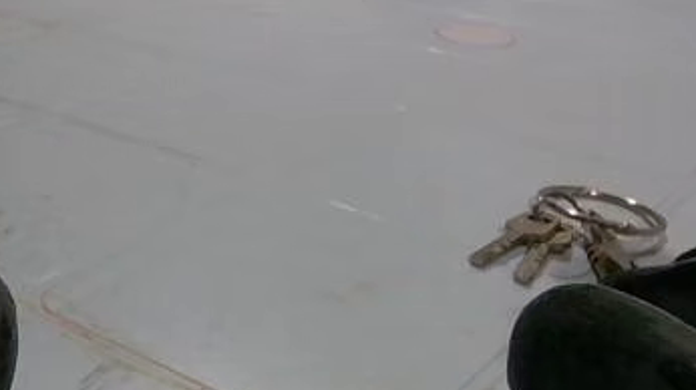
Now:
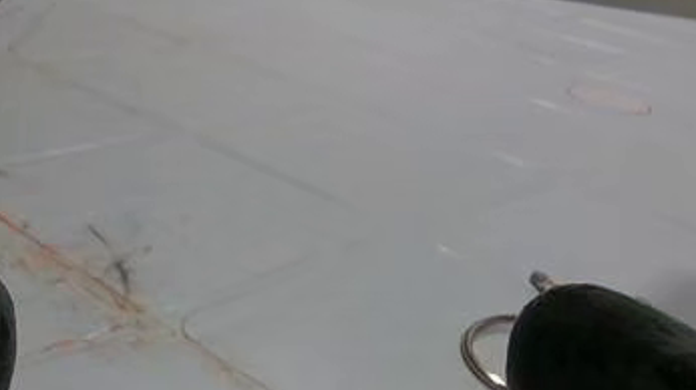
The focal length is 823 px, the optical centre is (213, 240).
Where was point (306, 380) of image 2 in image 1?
[168, 336]
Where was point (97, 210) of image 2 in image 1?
out of view
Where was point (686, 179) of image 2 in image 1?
[547, 102]
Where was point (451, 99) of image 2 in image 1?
[322, 52]
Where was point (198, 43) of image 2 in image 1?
[67, 26]
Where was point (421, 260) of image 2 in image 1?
[287, 207]
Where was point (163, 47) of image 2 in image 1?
[31, 34]
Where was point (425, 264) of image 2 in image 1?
[290, 211]
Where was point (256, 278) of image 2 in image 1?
[119, 245]
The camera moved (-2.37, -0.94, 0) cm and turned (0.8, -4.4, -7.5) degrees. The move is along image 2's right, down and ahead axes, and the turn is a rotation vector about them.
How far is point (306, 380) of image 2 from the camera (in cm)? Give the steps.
Same point in image 1: (168, 336)
Lens distortion: small
With the camera's turn undone = (168, 336) rotated by (-0.8, 4.4, 7.5) degrees = (218, 345)
Shift in x = 218 − 306 = -88 px
Pixels from centre = 218 − 213 = 5 px
Depth = (focal length × move right − pixels from centre × move ahead) ÷ shift = (823 × (-2.37) − 5 × 0) ÷ (-88) = (-1950.51 − 0) ÷ (-88) = -1950.51 ÷ (-88) = 22.2 cm
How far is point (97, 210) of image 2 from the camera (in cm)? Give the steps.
Same point in image 1: out of view, so can't triangulate
Depth ≈ 29.2 cm
